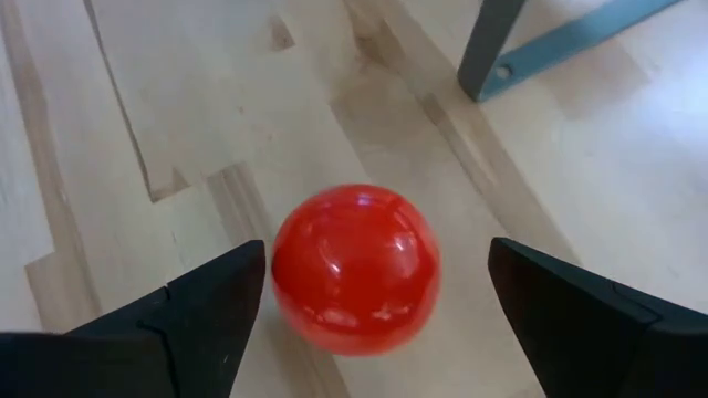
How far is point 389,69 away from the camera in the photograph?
165mm

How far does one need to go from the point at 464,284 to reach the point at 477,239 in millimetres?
19

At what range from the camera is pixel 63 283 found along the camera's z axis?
0.476ft

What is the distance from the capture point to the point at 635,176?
0.14 metres

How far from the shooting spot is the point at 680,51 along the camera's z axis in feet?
0.53

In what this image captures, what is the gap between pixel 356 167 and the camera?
0.500ft

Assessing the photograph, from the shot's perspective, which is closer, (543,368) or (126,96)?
(543,368)

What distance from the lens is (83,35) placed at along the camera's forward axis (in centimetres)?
18.1

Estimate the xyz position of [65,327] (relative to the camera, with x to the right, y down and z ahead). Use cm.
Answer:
(-11.2, 5.1, 14.0)

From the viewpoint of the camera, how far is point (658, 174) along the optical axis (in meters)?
0.14

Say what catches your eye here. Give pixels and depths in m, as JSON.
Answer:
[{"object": "red ball", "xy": [356, 269], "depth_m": 0.099}]

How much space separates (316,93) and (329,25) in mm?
38

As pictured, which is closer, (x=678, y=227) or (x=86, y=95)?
(x=678, y=227)

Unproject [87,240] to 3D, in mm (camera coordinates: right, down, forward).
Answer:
(-110, 18, 150)

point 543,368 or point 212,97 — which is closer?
point 543,368

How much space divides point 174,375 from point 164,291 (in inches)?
0.70

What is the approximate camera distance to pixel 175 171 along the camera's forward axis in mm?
157

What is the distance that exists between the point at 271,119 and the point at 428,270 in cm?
9.9
